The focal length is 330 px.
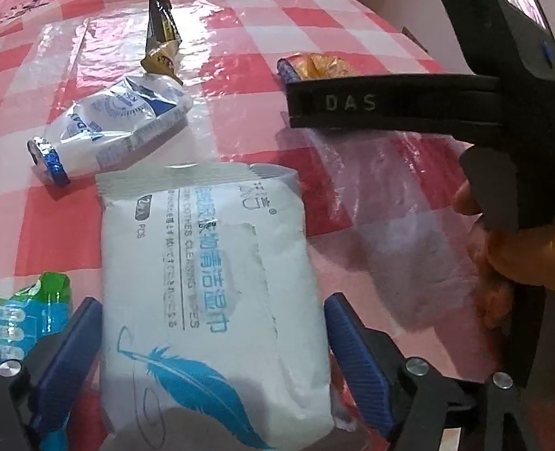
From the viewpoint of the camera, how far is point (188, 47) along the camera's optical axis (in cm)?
24.1

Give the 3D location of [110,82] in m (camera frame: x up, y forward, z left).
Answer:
(0.108, 0.205, 0.121)

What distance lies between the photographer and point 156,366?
0.09 metres

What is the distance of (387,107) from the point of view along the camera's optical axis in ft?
0.35

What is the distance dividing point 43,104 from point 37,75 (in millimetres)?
55

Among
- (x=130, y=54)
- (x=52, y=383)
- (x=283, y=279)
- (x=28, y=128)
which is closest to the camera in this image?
(x=52, y=383)

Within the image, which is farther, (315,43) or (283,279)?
(315,43)

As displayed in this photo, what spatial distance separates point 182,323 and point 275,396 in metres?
0.04

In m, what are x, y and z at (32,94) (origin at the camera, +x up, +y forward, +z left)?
(0.105, 0.191, 0.188)

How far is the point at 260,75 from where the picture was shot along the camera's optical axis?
22.7 centimetres

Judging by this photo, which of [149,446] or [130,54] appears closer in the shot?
[149,446]

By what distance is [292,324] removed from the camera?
0.10 meters

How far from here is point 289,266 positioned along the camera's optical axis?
11.9 centimetres

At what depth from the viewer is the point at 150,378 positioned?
0.283ft

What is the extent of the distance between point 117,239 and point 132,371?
5.5 cm

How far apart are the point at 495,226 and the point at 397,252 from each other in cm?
5.3

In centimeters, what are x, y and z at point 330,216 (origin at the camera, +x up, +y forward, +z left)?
(0.5, 16.5, -2.7)

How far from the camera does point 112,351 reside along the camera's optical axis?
3.58 inches

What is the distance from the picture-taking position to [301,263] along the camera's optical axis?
0.398 ft

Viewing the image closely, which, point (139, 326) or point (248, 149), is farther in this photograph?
point (248, 149)

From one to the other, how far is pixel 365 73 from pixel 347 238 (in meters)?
0.17

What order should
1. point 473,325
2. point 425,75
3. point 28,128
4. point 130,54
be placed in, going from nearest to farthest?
1. point 425,75
2. point 473,325
3. point 28,128
4. point 130,54

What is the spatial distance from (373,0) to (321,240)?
1.38 m
